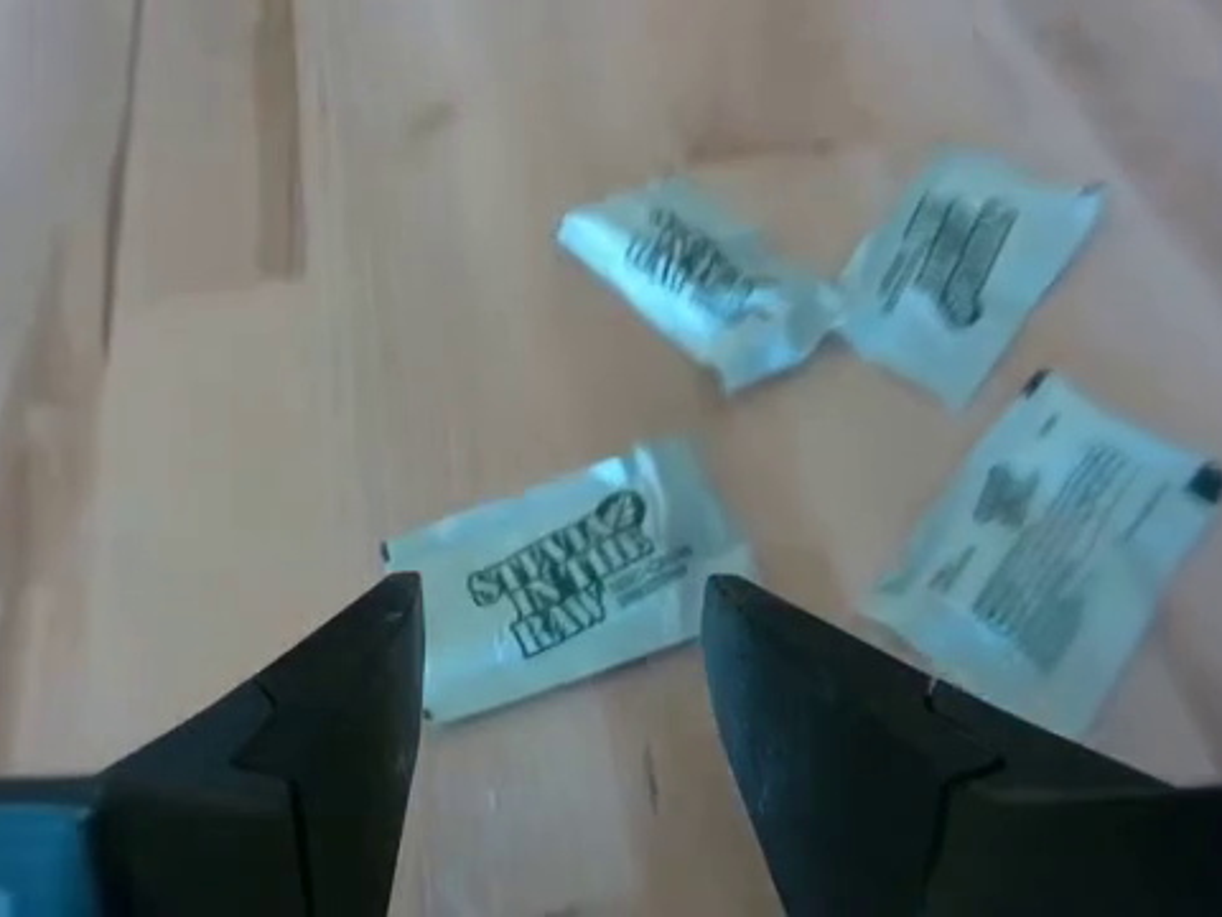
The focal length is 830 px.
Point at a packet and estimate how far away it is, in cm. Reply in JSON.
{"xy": [566, 571], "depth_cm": 13.9}
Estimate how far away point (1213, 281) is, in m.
0.159
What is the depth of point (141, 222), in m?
0.191
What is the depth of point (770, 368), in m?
0.153
